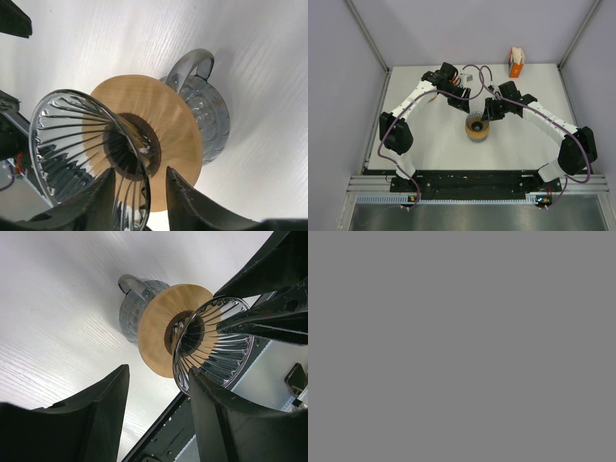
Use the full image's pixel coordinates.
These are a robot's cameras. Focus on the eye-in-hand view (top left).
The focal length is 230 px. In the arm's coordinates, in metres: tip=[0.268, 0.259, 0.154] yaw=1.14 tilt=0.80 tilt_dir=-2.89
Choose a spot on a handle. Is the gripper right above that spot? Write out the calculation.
Handle: pixel (182, 70)
Where the gripper would land: (165, 157)
Gap right in the image ≈ -0.001 m
Gap up in the image ≈ 0.066 m
Image right, in the arm's axes = (cos(yaw), sin(yaw)) = (cos(1.14), sin(1.14)) = (0.418, 0.909)
Image up, in the arm's axes = (-sin(yaw), cos(yaw)) = (-0.909, 0.418)
Move = gap right * image right + gap up * image up = -0.001 * (0.418, 0.909) + 0.066 * (-0.909, 0.418) = (-0.060, 0.027) m
Target = tip + move = (0.268, 0.259) + (-0.060, 0.027) = (0.208, 0.286) m
Length of the move = sqrt((-0.060)^2 + 0.027^2) = 0.066 m
Lined up (within 0.02 m)? 0.066 >= 0.02, so no
